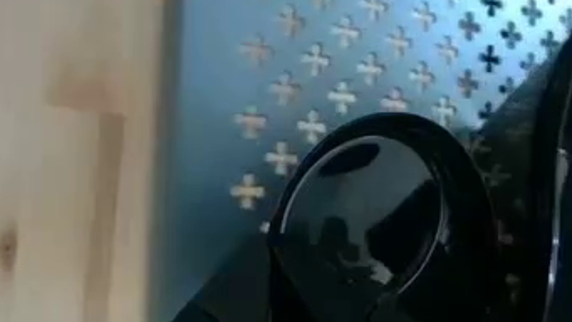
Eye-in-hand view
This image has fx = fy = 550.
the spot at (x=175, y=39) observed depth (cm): 11.7
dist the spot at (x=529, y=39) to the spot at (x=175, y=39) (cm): 10.4
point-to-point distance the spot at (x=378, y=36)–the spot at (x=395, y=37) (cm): 0.5
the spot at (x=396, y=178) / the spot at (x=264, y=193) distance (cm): 3.3
